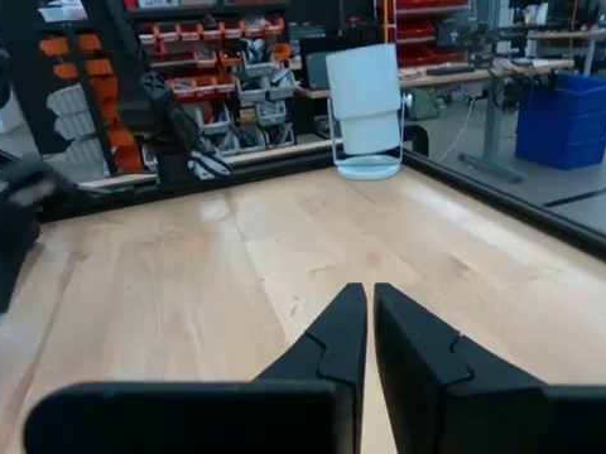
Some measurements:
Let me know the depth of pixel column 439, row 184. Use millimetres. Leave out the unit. 590
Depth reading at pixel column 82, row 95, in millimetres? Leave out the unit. 2179
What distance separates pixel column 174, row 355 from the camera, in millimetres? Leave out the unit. 326
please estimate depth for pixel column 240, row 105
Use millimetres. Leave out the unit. 2080
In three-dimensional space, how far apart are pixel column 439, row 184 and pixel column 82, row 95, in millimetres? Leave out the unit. 2166
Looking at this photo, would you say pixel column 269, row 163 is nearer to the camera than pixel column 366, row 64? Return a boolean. false
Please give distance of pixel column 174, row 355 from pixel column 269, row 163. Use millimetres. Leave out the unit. 444
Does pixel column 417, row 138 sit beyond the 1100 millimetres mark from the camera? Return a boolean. false
